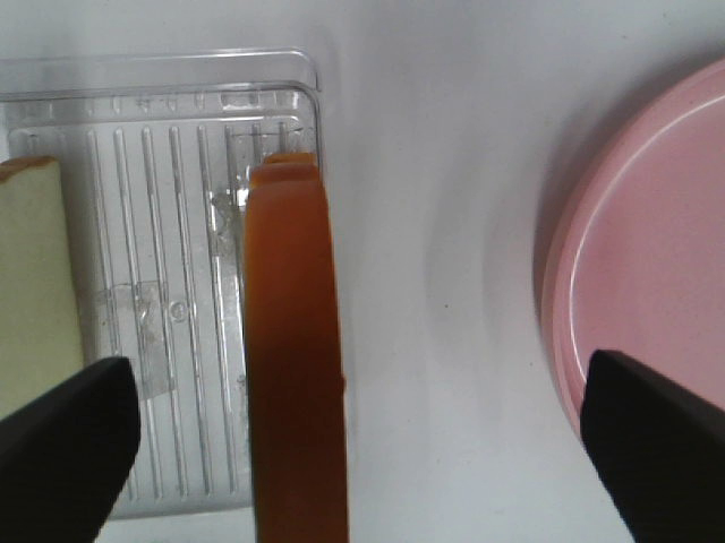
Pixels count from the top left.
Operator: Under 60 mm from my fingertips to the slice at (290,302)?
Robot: yes
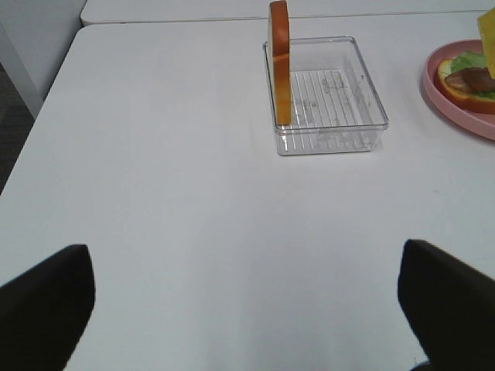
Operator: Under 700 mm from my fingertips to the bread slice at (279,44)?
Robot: yes
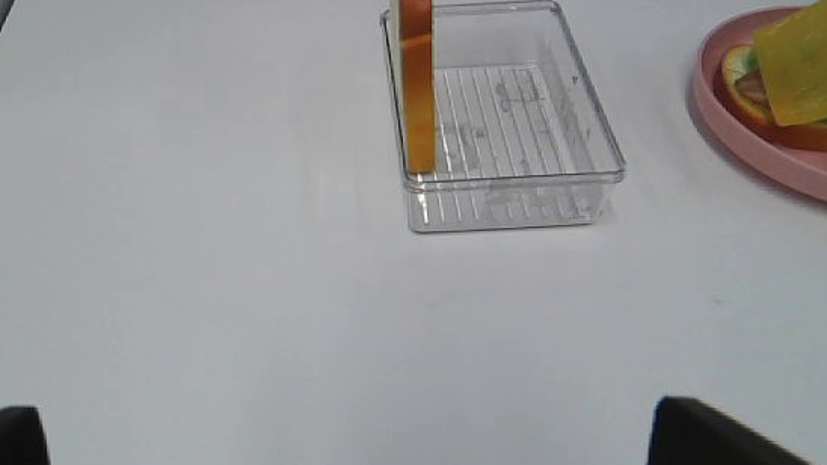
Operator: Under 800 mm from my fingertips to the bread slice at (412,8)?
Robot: yes
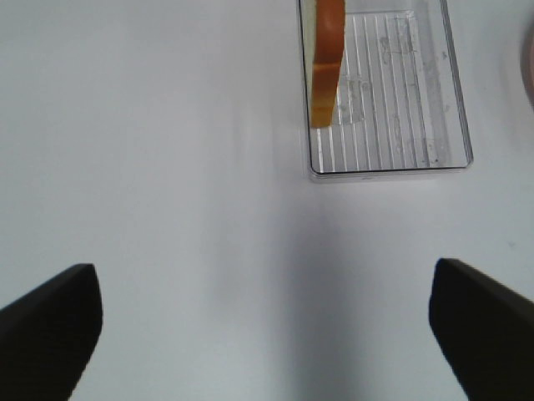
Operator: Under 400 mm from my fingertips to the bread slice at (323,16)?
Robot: yes
